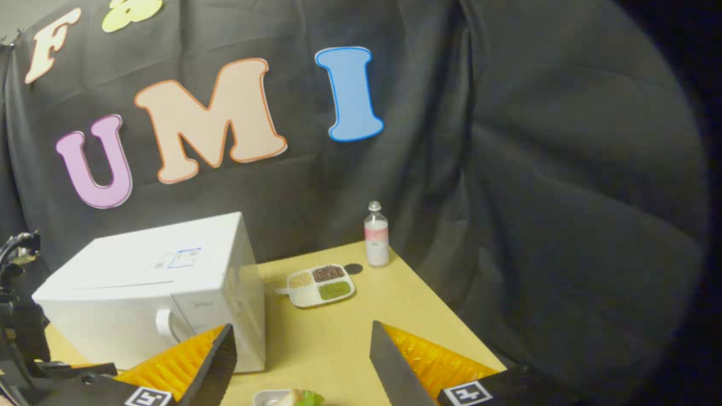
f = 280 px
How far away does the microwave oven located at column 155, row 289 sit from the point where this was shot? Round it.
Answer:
28 cm
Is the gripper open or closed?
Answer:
It is open.
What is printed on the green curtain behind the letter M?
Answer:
The curtain is black, not green.
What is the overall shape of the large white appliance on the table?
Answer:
It is shaped like a rectangular box.
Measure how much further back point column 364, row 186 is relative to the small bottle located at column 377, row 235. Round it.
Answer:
11 cm
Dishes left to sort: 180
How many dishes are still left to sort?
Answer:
180 dishes
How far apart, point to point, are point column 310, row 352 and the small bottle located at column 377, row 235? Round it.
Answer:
36 cm
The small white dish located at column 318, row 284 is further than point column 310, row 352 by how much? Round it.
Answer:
20 cm
